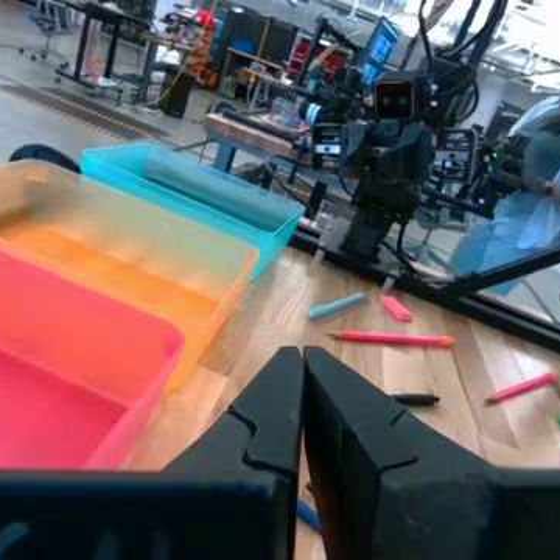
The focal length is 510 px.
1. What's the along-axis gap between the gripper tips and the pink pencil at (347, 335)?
39.5 cm
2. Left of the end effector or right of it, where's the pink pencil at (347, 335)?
Right
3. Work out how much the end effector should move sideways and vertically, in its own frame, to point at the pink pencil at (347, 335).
Right: 7.9 cm; down: 18.1 cm
